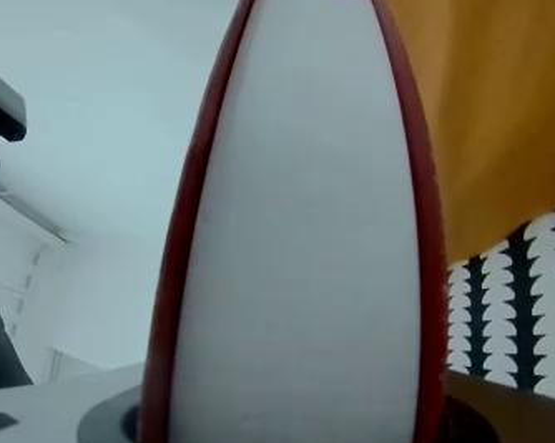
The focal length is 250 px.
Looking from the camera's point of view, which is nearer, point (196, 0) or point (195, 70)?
point (196, 0)

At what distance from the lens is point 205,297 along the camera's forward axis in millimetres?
61

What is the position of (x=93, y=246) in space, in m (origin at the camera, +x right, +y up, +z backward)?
(-1.494, -0.196, -1.800)

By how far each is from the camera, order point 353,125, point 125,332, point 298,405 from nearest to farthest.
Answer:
point 298,405 < point 353,125 < point 125,332

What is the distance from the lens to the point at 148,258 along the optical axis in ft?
5.561

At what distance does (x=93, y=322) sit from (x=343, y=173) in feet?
7.393

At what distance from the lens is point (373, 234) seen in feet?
0.218

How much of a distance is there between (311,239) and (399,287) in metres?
0.027

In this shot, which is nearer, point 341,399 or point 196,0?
point 341,399

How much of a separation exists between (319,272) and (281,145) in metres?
0.039

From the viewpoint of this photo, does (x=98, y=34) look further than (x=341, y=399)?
Yes

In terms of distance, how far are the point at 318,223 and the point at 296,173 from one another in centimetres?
1.6

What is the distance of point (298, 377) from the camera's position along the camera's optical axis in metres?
0.057

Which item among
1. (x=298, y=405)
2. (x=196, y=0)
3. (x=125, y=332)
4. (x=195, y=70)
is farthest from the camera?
(x=125, y=332)

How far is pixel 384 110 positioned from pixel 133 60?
0.666 metres

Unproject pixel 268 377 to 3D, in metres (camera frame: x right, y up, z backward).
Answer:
(-0.003, -0.039, -0.057)

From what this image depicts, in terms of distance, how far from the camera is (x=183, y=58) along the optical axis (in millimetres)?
491

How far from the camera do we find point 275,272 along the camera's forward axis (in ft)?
0.210

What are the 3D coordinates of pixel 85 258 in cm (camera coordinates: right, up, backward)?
(-157.4, -29.2, -178.2)

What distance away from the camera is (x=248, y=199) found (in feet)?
0.227

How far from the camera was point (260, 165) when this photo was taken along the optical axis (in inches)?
2.84

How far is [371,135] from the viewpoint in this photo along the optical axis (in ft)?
0.247
